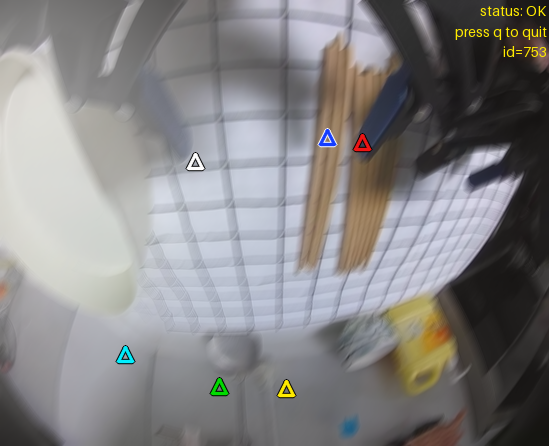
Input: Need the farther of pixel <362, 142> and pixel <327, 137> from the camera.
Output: pixel <327, 137>
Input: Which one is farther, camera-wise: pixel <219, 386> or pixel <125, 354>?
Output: pixel <219, 386>
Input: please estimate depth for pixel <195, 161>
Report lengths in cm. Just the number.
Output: 15.7
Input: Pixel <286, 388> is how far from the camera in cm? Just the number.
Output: 32.0
